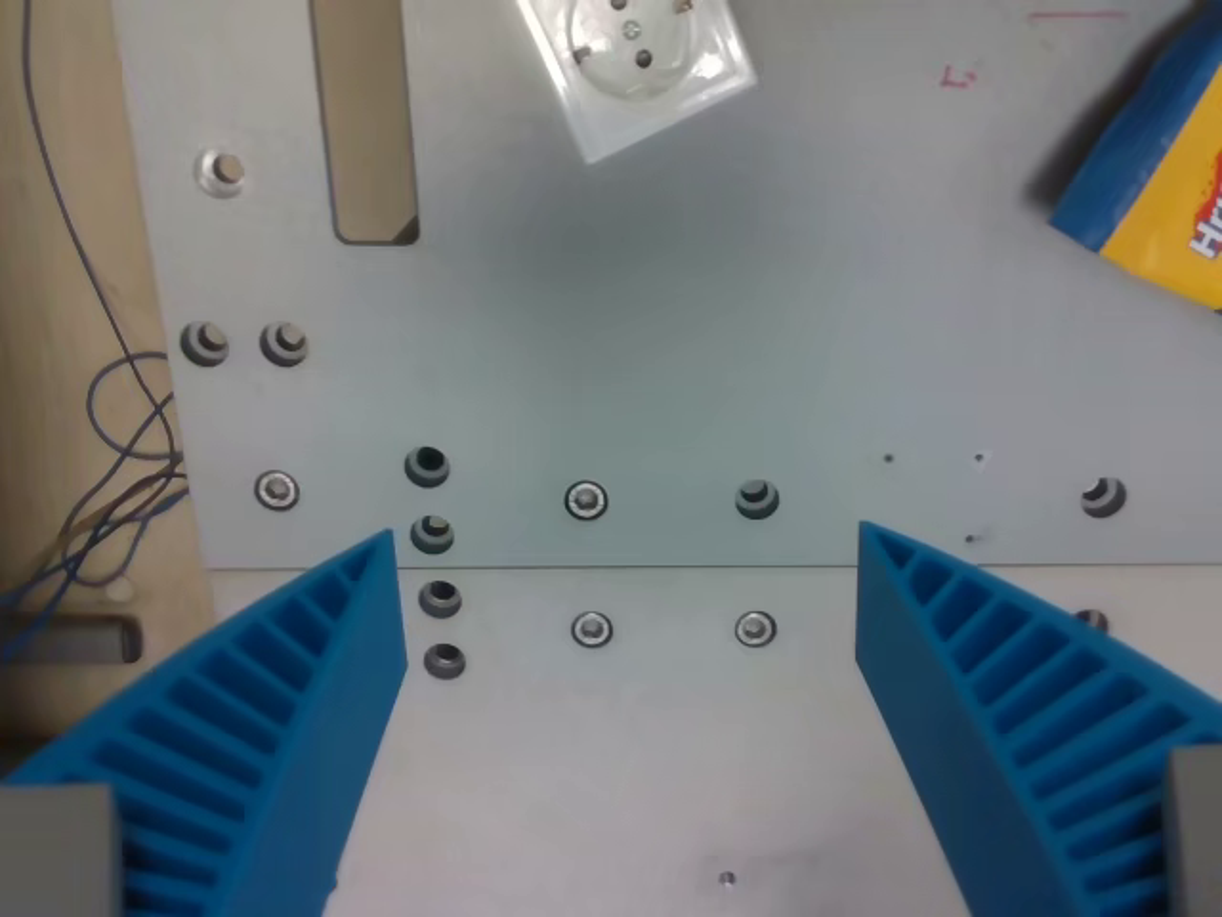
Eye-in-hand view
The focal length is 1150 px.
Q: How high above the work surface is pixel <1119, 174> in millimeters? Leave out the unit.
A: 31
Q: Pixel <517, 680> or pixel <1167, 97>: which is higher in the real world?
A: pixel <1167, 97>
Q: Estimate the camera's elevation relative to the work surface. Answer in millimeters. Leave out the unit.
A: 430
